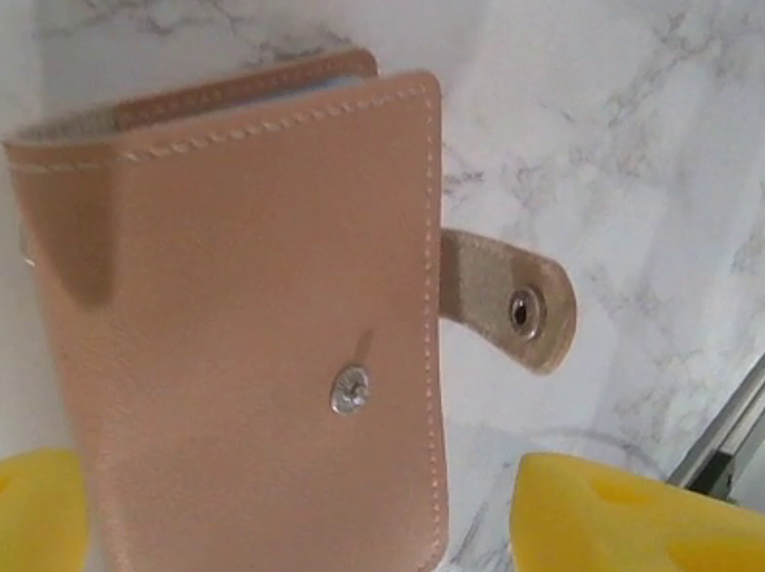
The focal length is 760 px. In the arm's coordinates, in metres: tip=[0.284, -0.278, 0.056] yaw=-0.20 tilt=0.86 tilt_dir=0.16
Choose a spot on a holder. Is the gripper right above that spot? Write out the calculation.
Holder: at (257, 395)
Where the gripper would land: (180, 430)
Error right in the picture ≈ 0.014 m
Error up in the picture ≈ 0.002 m
Picture right, in the arm's axes = (cos(yaw), sin(yaw)) = (cos(-0.20), sin(-0.20)) = (0.980, -0.199)
Picture up, in the arm's axes = (-sin(yaw), cos(yaw)) = (0.199, 0.980)
Move = error right × picture right + error up × picture up = 0.014 × (0.980, -0.199) + 0.002 × (0.199, 0.980) = (0.014, -0.001) m
New position = tip + move = (0.284, -0.278) + (0.014, -0.001) = (0.298, -0.279) m
Length of the move = √(0.014² + (-0.001)²) = 0.014 m
Lined up (within 0.02 m)? 0.014 < 0.02, so yes
